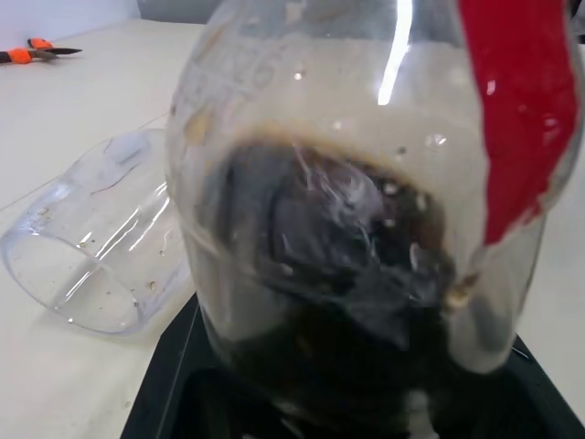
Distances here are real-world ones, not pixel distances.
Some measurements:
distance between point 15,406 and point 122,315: 4.8 centimetres
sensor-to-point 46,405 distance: 13.7 centimetres
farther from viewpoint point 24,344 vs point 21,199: Point 21,199
